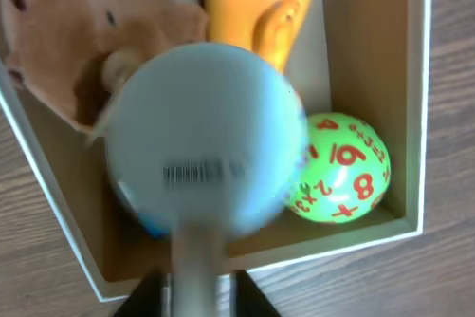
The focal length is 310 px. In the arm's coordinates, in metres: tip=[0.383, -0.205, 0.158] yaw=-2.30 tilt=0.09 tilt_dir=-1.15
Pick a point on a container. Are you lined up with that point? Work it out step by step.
Container: pixel (323, 249)
Where the gripper would land: (197, 281)
Error right in the image ≈ 0.071 m
Error up in the image ≈ -0.034 m (measured in the arm's xy plane; from this camera angle, the point appears above the landing spot)
Image right, in the arm's axes = (cos(yaw), sin(yaw)) = (cos(-2.30), sin(-2.30)) = (-0.666, -0.746)
Image up, in the arm's axes = (-sin(yaw), cos(yaw)) = (0.746, -0.666)
Move = error right * image right + error up * image up = 0.071 * (-0.666, -0.746) + (-0.034) * (0.746, -0.666) = (-0.073, -0.030) m
Target = tip + move = (0.383, -0.205) + (-0.073, -0.030) = (0.310, -0.235) m
Distance to move = sqrt((-0.073)^2 + (-0.030)^2) = 0.079 m
Lined up (within 0.02 m)? 0.079 >= 0.02, so no
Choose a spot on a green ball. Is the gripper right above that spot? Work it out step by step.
Green ball: pixel (339, 170)
Where the gripper would land: (197, 281)
Error right in the image ≈ 0.073 m
Error up in the image ≈ 0.011 m
Image right, in the arm's axes = (cos(yaw), sin(yaw)) = (cos(-2.30), sin(-2.30)) = (-0.666, -0.746)
Image up, in the arm's axes = (-sin(yaw), cos(yaw)) = (0.746, -0.666)
Move = error right * image right + error up * image up = 0.073 * (-0.666, -0.746) + 0.011 * (0.746, -0.666) = (-0.040, -0.062) m
Target = tip + move = (0.383, -0.205) + (-0.040, -0.062) = (0.343, -0.267) m
Distance to move = sqrt((-0.040)^2 + (-0.062)^2) = 0.074 m
Lined up (within 0.02 m)? 0.074 >= 0.02, so no
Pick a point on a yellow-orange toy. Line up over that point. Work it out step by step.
Yellow-orange toy: pixel (261, 23)
Where the gripper would land: (197, 281)
Error right in the image ≈ 0.034 m
Error up in the image ≈ 0.080 m
Image right, in the arm's axes = (cos(yaw), sin(yaw)) = (cos(-2.30), sin(-2.30)) = (-0.666, -0.746)
Image up, in the arm's axes = (-sin(yaw), cos(yaw)) = (0.746, -0.666)
Move = error right * image right + error up * image up = 0.034 * (-0.666, -0.746) + 0.080 * (0.746, -0.666) = (0.037, -0.079) m
Target = tip + move = (0.383, -0.205) + (0.037, -0.079) = (0.420, -0.284) m
Distance to move = sqrt(0.037^2 + (-0.079)^2) = 0.087 m
Lined up to begin with (within 0.02 m)? 0.087 >= 0.02, so no
